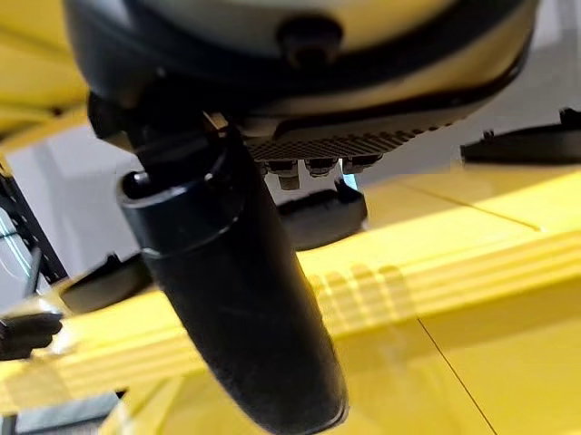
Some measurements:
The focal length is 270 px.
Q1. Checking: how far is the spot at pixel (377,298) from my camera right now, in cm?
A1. Roughly 21.5 cm

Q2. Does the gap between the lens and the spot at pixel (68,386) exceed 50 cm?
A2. No

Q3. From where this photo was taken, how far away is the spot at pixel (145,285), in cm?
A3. Roughly 38.4 cm

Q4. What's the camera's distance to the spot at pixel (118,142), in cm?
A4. Roughly 5.8 cm

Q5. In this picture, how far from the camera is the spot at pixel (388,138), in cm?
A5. Roughly 7.0 cm

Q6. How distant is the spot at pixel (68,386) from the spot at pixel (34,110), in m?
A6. Roughly 0.532 m

